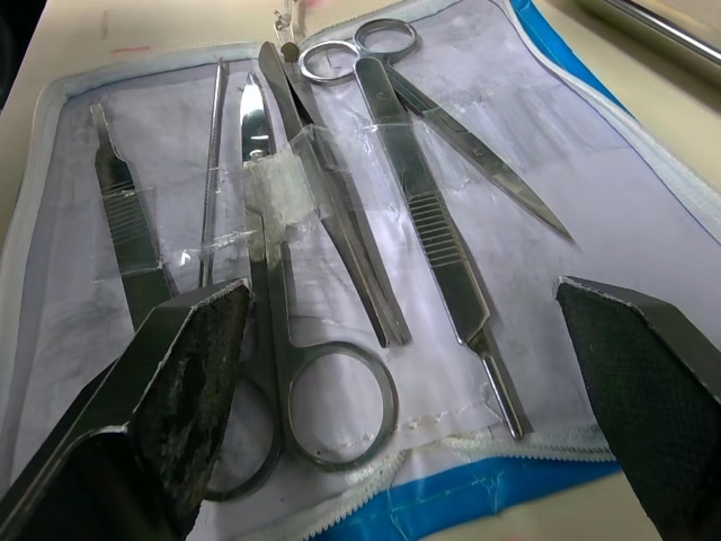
1. depth of the spot at pixel (19, 272)
4 inches
2. depth of the spot at pixel (675, 277)
4 inches
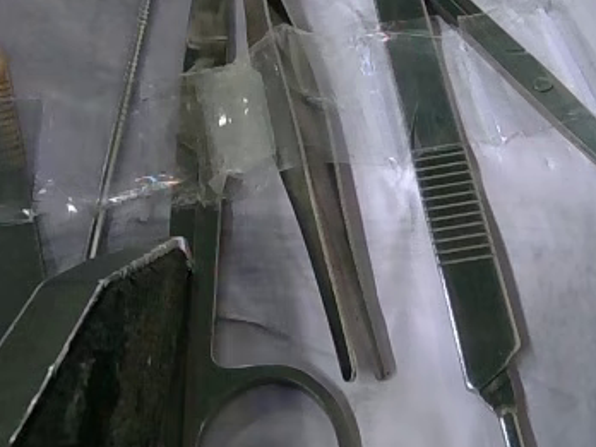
3. depth of the spot at pixel (305, 184)
4 inches
4. depth of the spot at pixel (264, 19)
5 inches
